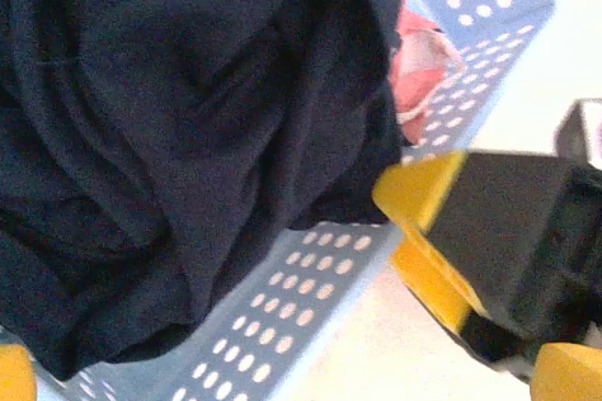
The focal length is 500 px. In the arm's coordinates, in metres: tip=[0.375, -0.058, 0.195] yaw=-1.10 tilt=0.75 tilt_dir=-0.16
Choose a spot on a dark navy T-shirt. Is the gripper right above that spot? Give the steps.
Dark navy T-shirt: at (107, 67)
Spot straight below the gripper: (155, 317)
Offset right in the image: about -0.024 m
Offset up in the image: about 0.074 m
Image right, in the arm's axes = (cos(yaw), sin(yaw)) = (cos(-1.10), sin(-1.10)) = (0.454, -0.891)
Image up, in the arm's axes = (-sin(yaw), cos(yaw)) = (0.891, 0.454)
Move = offset right * image right + offset up * image up = -0.024 * (0.454, -0.891) + 0.074 * (0.891, 0.454) = (0.055, 0.055) m
Goal = tip + move = (0.375, -0.058) + (0.055, 0.055) = (0.430, -0.003) m
Distance to move = sqrt(0.055^2 + 0.055^2) = 0.078 m
Lined up (within 0.02 m)? 0.078 >= 0.02, so no
